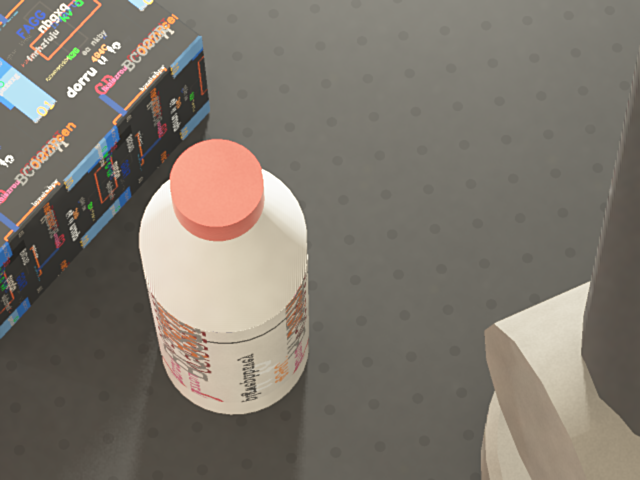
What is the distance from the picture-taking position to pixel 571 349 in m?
0.753

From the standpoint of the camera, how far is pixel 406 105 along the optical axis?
0.937 m

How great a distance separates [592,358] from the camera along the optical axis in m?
0.735

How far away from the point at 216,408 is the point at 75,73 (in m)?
0.135

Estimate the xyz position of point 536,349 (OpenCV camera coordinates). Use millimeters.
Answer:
(69, 35, 756)

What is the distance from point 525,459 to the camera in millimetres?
821

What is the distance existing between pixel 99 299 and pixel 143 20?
0.111 metres

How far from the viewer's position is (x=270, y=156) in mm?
929

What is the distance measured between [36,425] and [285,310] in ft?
0.436

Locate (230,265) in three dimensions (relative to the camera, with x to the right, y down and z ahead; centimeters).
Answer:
(-2.9, 0.8, 77.2)

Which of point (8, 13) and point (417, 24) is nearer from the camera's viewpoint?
point (8, 13)

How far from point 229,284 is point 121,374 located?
5.23 inches

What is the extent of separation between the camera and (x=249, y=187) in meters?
0.752

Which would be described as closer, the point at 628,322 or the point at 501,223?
the point at 628,322

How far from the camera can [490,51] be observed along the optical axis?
0.945 meters

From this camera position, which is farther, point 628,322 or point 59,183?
point 59,183

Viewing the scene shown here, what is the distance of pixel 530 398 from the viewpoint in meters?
0.772

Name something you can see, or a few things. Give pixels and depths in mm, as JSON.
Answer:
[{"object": "bottle", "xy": [227, 279], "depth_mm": 776}]
